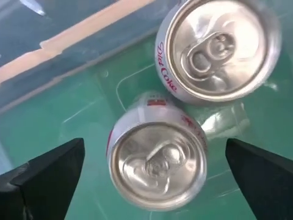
Give me the range from the camera to the surface at x=149, y=125. Give it in cm. Round it. Just the number.
10
Report the depth value at the surface at x=63, y=97. Give it in cm. Round it. Just the number.
23
Find the distance between the surface at x=66, y=26 and the surface at x=219, y=58. Give it in cm. Round it. Just the number.
18
What is the distance between the camera and the surface at x=3, y=11? Give it in cm. Round it. Just the number.
21
What's the spatial distance between the surface at x=3, y=11 and the surface at x=149, y=125? Give it in cm. Round it. Just the number.
23
Which object lies further away from the lens, the surface at x=100, y=72 or the surface at x=219, y=58?
surface at x=100, y=72
